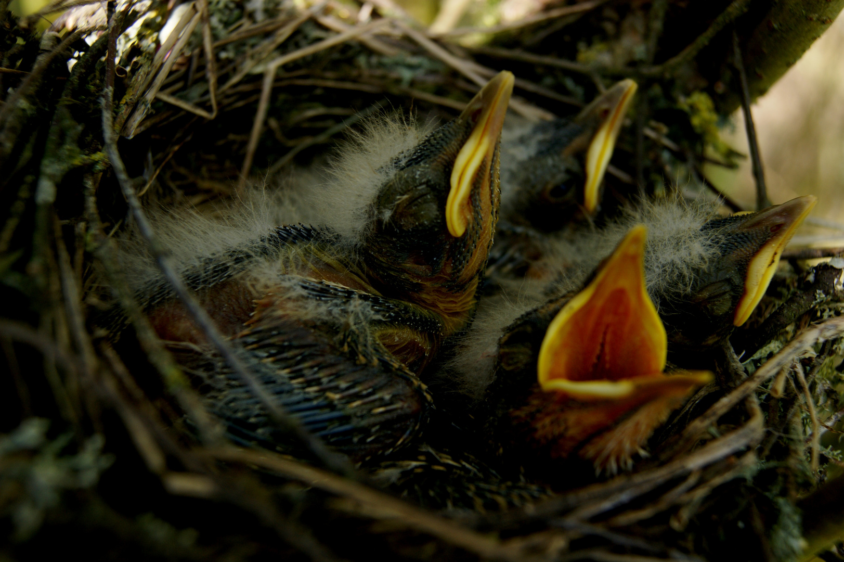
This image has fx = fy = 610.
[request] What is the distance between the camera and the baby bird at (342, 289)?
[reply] 0.091 m
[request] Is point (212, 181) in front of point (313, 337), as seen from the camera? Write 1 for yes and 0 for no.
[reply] 0
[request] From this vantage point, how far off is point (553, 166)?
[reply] 0.129 m
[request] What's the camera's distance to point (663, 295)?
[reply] 0.102 m
